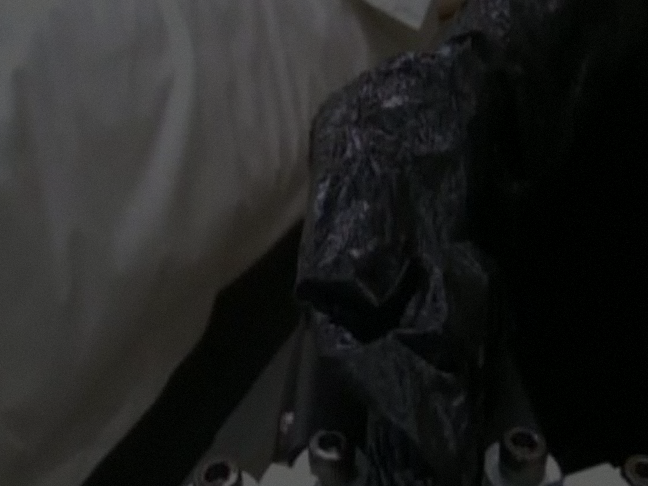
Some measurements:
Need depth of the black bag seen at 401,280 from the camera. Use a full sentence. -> Looking through the camera, the black bag seen at 401,280 is about 10.7 cm away.
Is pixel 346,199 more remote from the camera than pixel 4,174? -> No.
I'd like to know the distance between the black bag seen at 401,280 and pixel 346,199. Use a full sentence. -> The actual distance between the black bag seen at 401,280 and pixel 346,199 is close to 1.7 cm.
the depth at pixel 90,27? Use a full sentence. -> Seen from the camera, pixel 90,27 lies at a depth of 44.0 cm.
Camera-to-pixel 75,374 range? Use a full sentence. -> Pixel 75,374 lies at roughly 36.8 cm from the camera.
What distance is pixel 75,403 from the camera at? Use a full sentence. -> From where the picture was taken, pixel 75,403 is about 37.0 cm away.
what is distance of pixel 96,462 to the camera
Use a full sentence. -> From the look of it, pixel 96,462 is 40.0 cm from the camera.
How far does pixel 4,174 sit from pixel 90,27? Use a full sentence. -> The distance separating pixel 90,27 and pixel 4,174 is roughly 13.5 cm.
